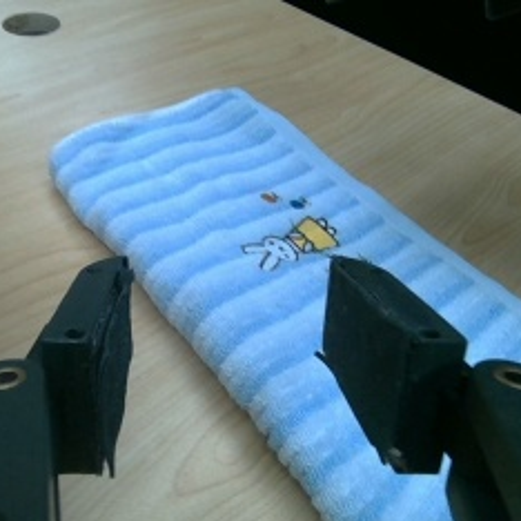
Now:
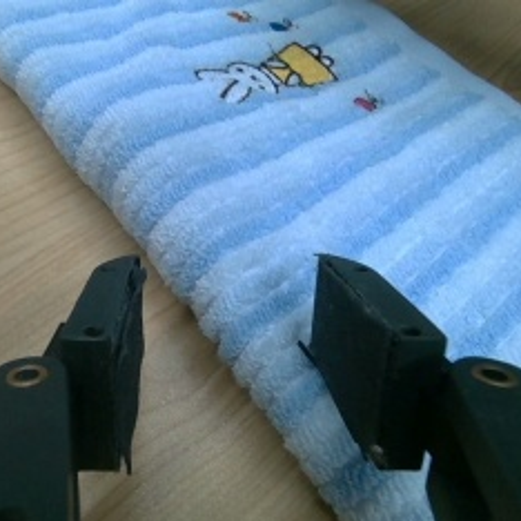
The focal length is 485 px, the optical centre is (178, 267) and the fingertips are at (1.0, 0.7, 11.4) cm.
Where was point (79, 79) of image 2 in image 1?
[167, 256]
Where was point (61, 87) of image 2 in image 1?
[156, 262]
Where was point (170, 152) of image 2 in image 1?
[231, 310]
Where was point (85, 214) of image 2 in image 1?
[170, 346]
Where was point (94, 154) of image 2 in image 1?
[181, 309]
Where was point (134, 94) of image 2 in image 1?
[205, 269]
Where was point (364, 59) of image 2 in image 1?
[357, 228]
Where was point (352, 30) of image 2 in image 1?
[349, 205]
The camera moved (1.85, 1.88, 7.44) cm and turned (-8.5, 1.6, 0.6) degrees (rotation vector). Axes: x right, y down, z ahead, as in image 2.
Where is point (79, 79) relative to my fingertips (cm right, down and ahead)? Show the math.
Match in image 1: (167, 256)
Lens distortion: small
Without the rotation = (167, 256) rotated by (8.5, -1.6, -0.6) degrees = (153, 183)
Disparity in y = 183 - 79 = 104 px
Pixels from centre = 183 - 267 = -84 px
Depth = (focal length · move down - pixels from centre · move ahead) / disparity = (485 · 1.88 - (-84) · 7.44) / 104 = (911.8 - (-624.96)) / 104 = 1536.76 / 104 = 14.8 cm
Right of the camera = (x - centre x) · depth / focal length = (79 - 178) · 14.8 / 485 = -3.0 cm
Down from the camera = (y - centre y) · depth / focal length = (79 - 267) · 14.8 / 485 = -5.7 cm
From the fingertips = (right, down, depth) - fingertips = (-3.0, -5.7, 14.8) - (1.0, 0.7, 11.4) = (-4.0, -6.4, 3.4) cm
Between the fingers? no
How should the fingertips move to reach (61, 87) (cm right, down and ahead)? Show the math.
Match in image 1: (156, 262)
Lens distortion: small
Without the rotation = (156, 262) rotated by (8.5, -1.6, -0.6) degrees = (142, 190)
Disparity in y = 190 - 87 = 103 px
Pixels from centre = 190 - 267 = -77 px
Depth = (focal length · move down - pixels from centre · move ahead) / disparity = (485 · 1.88 - (-77) · 7.44) / 103 = (911.8 - (-572.88)) / 103 = 1484.68 / 103 = 14.4 cm
Right of the camera = (x - centre x) · depth / focal length = (61 - 178) · 14.4 / 485 = -3.5 cm
Down from the camera = (y - centre y) · depth / focal length = (87 - 267) · 14.4 / 485 = -5.3 cm
From the fingertips = (right, down, depth) - fingertips = (-3.5, -5.3, 14.4) - (1.0, 0.7, 11.4) = (-4.5, -6.0, 3.0) cm
Between the fingers? no
